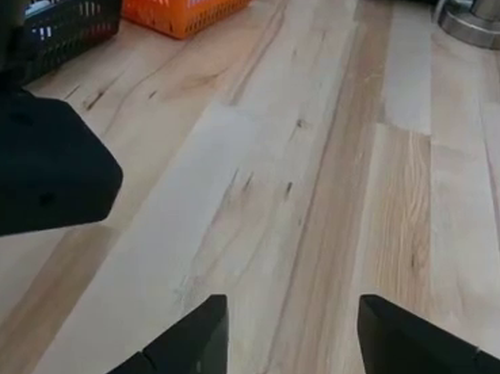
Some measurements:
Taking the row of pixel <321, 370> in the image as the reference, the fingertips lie above it.
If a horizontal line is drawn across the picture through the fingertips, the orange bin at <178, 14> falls above it.
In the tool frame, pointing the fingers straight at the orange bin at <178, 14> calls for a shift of 8 cm to the left and 11 cm up.
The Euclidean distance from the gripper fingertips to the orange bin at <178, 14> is 37 cm.
